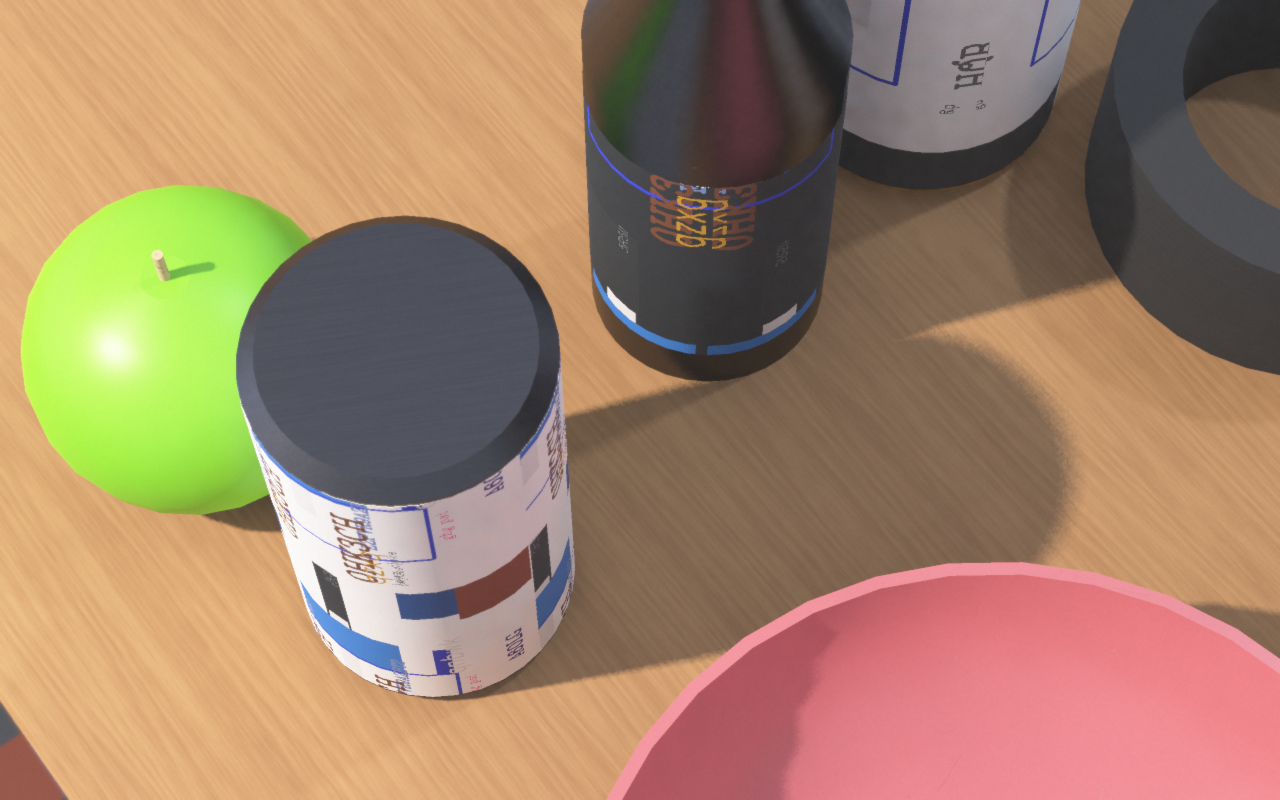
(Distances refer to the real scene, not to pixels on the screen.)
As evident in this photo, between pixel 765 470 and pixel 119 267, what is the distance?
16.7 centimetres

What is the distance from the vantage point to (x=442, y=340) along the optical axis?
0.527 m

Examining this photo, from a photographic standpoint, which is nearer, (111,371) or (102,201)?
(111,371)

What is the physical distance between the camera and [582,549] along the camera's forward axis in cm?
63.9

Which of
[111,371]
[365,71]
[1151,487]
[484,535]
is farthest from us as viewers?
[365,71]

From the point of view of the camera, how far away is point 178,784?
0.613m

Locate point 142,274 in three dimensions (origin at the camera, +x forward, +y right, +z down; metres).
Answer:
(0.590, -0.113, -0.028)

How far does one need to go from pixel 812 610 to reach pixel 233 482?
0.450ft

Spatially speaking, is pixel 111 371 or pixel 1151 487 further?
pixel 1151 487

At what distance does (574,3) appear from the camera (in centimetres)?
70.9

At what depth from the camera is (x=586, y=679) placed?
0.624 m

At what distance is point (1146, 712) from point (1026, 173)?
0.523ft

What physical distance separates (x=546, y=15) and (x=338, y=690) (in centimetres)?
19.9

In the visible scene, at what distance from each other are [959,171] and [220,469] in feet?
0.679

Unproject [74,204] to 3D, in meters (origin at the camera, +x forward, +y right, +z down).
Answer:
(0.682, -0.148, -0.051)

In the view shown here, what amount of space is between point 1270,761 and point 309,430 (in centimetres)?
23.0

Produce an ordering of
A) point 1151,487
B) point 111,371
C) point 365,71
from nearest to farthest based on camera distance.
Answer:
point 111,371
point 1151,487
point 365,71

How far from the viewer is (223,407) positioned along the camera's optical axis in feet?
1.932

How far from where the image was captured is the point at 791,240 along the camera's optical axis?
0.606 m

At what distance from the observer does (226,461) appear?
596mm

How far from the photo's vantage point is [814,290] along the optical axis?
64.8 cm

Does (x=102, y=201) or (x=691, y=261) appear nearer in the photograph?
(x=691, y=261)

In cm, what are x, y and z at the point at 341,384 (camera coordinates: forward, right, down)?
(52.3, -6.0, -0.3)
